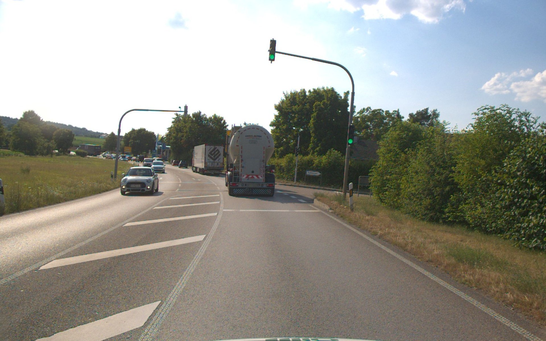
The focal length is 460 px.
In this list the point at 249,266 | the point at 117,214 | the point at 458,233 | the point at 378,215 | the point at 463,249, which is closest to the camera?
the point at 249,266

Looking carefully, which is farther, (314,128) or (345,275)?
(314,128)

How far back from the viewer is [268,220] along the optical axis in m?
13.5

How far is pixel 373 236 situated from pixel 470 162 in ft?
14.3

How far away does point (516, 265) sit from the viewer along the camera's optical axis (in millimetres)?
7382

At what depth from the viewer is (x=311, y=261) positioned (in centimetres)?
761

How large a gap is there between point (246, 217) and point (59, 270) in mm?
7844

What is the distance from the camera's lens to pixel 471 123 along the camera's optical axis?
14.2 meters

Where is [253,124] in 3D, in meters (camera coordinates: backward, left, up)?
(-25.29, 1.33, 2.29)

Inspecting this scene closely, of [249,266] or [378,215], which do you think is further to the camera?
[378,215]

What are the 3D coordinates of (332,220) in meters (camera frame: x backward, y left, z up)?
(-13.92, -1.65, -1.52)

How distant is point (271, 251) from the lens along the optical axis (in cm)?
850

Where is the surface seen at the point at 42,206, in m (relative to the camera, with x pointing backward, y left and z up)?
(-17.11, 8.75, -1.38)

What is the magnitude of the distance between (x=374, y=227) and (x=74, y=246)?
7.19m

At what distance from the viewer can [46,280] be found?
6.13 metres

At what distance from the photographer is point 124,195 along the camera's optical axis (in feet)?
76.1

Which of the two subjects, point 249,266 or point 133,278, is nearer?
point 133,278

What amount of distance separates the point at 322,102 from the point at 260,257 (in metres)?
42.3

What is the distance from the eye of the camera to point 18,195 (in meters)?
15.7

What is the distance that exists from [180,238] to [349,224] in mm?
5266

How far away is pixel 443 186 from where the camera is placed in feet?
46.8

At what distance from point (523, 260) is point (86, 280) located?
7.23 m

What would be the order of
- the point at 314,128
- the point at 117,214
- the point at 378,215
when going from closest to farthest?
the point at 117,214 → the point at 378,215 → the point at 314,128
